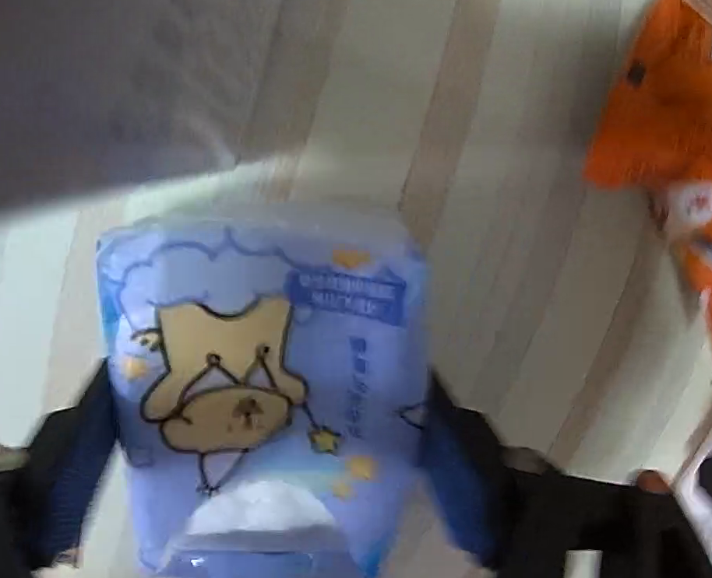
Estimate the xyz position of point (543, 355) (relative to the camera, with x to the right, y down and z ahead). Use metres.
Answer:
(0.072, 0.026, 0.173)

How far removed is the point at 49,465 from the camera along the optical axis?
6.5 centimetres

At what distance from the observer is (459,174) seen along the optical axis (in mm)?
150

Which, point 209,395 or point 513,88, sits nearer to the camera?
point 209,395

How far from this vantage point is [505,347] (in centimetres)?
16.9

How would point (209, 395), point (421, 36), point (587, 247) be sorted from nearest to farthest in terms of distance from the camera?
1. point (209, 395)
2. point (421, 36)
3. point (587, 247)

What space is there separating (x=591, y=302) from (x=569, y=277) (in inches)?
0.64

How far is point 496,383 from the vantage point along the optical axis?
0.17 metres

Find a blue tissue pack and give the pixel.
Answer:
(258, 331)

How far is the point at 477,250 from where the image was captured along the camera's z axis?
15.8cm

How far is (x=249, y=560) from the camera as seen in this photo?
3.85 inches

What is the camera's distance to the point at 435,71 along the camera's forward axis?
5.52 inches

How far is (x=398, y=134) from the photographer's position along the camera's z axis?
144 millimetres

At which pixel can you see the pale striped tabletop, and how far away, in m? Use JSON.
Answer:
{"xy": [414, 19], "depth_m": 0.135}

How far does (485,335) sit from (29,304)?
0.16 metres

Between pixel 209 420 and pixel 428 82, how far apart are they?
117 millimetres

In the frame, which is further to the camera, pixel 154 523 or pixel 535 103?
pixel 535 103

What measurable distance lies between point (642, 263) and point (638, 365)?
0.05m

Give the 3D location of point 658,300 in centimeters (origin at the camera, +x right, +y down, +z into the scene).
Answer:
(13.2, 0.9, 17.6)
